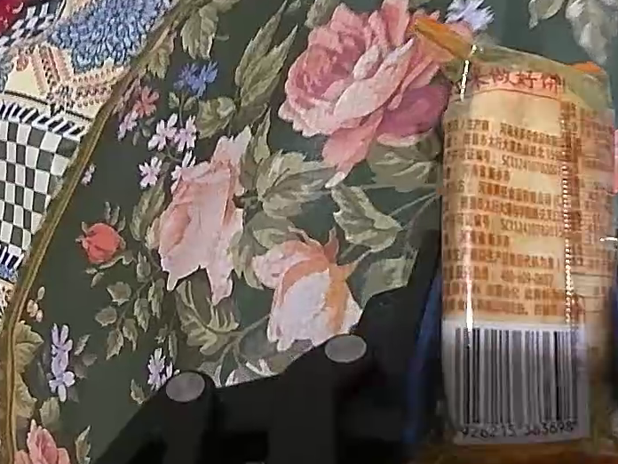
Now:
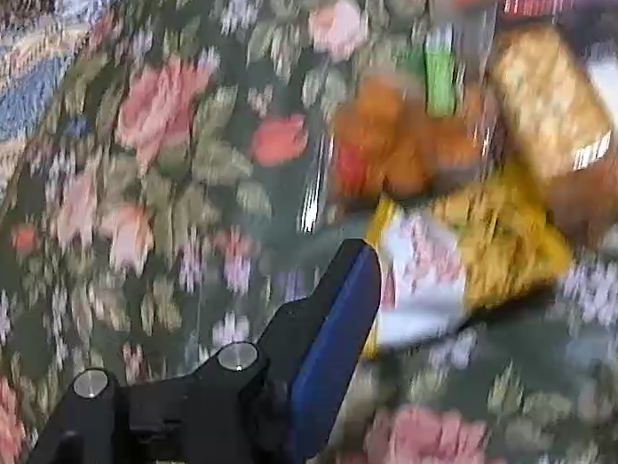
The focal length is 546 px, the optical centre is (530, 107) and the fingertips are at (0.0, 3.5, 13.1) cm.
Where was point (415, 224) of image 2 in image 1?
out of view
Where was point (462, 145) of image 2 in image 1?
out of view
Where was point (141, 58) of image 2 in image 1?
out of view
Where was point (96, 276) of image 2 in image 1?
[238, 355]
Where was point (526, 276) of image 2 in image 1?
out of view
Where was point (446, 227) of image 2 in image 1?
out of view
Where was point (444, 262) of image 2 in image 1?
out of view
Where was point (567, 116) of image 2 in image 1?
out of view
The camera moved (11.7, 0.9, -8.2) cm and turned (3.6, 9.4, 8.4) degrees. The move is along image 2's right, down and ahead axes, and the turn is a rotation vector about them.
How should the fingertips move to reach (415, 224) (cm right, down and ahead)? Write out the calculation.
Match in image 1: out of view, so can't triangulate
Depth by eye ≈ 20.3 cm
Right of the camera ≈ -4.4 cm
Down from the camera ≈ 4.5 cm
Offset = (right, down, depth) - fingertips = (-4.4, 4.5, 20.3) - (0.0, 3.5, 13.1) = (-4.4, 1.0, 7.2) cm
Between the fingers? no
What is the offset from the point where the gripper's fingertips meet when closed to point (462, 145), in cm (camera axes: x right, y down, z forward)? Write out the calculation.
Match in image 1: out of view, so can't triangulate
Depth by eye ≈ 21.2 cm
Right of the camera = (x - centre x) · depth / focal length = (462 - 530) · 21.2 / 546 = -2.6 cm
Down from the camera = (y - centre y) · depth / focal length = (145 - 107) · 21.2 / 546 = 1.5 cm
Offset = (right, down, depth) - fingertips = (-2.6, 1.5, 21.2) - (0.0, 3.5, 13.1) = (-2.6, -2.0, 8.1) cm
Between the fingers? no
